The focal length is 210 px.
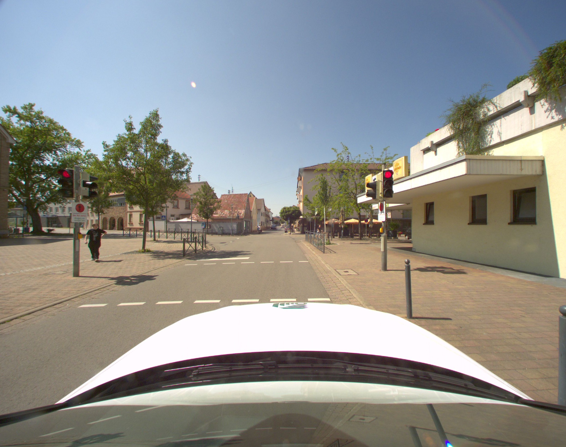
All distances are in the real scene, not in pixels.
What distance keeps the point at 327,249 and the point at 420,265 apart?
17.5 ft

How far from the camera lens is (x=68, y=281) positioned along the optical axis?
19.1 feet

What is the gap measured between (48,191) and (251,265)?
115ft

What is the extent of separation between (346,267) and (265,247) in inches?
347

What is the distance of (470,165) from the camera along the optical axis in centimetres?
554

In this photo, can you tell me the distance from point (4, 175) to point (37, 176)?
773cm

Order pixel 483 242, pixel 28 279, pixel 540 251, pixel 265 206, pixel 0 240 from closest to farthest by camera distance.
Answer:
pixel 540 251, pixel 28 279, pixel 483 242, pixel 0 240, pixel 265 206

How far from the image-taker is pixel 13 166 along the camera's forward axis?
25.0 m

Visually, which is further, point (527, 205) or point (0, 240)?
point (0, 240)

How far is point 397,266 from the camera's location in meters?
6.93

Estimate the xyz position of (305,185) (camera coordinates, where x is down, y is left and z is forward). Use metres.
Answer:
(-7.01, -3.56, 40.62)

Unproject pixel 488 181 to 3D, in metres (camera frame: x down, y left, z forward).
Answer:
(-1.28, -6.44, 6.76)

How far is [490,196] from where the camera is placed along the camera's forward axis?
273 inches

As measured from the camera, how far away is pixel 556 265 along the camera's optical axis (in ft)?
17.3

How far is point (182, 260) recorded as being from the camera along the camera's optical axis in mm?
9592

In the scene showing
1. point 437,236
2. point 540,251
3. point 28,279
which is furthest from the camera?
point 437,236

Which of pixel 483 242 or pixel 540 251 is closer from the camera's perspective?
pixel 540 251

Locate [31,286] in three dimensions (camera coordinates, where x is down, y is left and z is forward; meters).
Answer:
(1.60, 6.41, 5.31)

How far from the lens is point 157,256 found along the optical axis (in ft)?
34.7

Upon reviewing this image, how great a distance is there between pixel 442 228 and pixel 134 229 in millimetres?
49093

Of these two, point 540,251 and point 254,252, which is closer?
point 540,251

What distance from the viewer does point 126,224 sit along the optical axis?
43025mm

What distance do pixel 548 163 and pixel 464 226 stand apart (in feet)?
9.59
